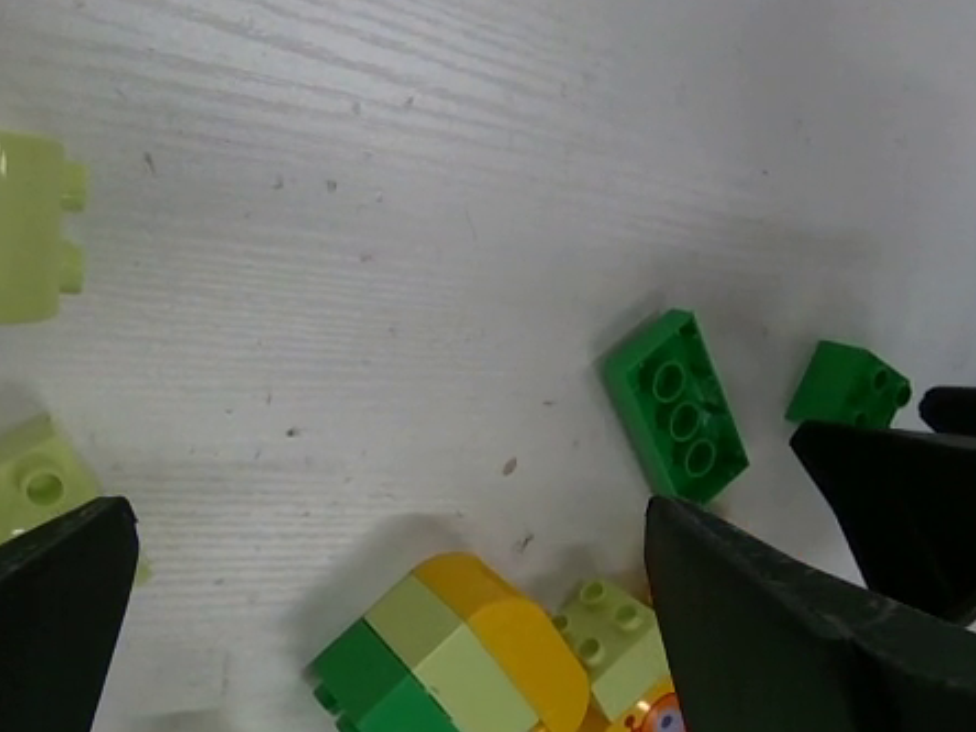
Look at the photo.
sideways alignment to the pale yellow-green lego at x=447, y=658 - right: 14 mm
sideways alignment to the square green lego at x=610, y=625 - right: 66 mm
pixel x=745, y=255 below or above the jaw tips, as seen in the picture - above
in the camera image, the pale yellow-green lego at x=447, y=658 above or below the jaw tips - below
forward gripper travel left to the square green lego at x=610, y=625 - 38 mm
